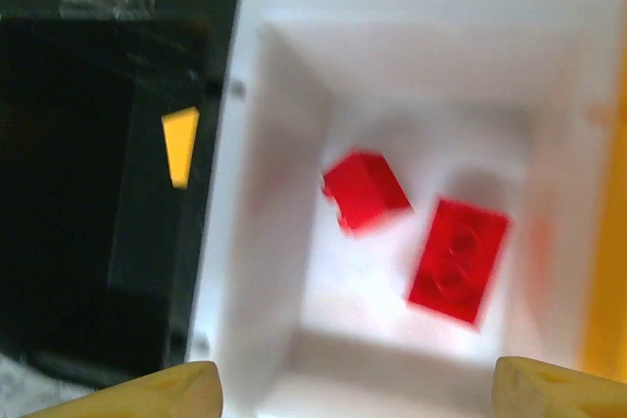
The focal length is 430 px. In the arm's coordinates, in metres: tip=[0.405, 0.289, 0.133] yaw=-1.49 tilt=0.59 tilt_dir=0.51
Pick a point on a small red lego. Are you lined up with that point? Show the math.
Small red lego: pixel (454, 271)
Going straight down, the gripper lands at: (419, 311)
Error right in the picture ≈ 0.018 m
Error up in the picture ≈ 0.021 m
Picture right, in the arm's axes = (cos(yaw), sin(yaw)) = (cos(-1.49), sin(-1.49)) = (0.081, -0.997)
Picture up, in the arm's axes = (-sin(yaw), cos(yaw)) = (0.997, 0.081)
Move = error right × picture right + error up × picture up = 0.018 × (0.081, -0.997) + 0.021 × (0.997, 0.081) = (0.022, -0.016) m
New position = tip + move = (0.405, 0.289) + (0.022, -0.016) = (0.427, 0.273) m
Length of the move = √(0.022² + (-0.016)²) = 0.027 m
Lined up (within 0.02 m)? 0.027 ≥ 0.02, so no
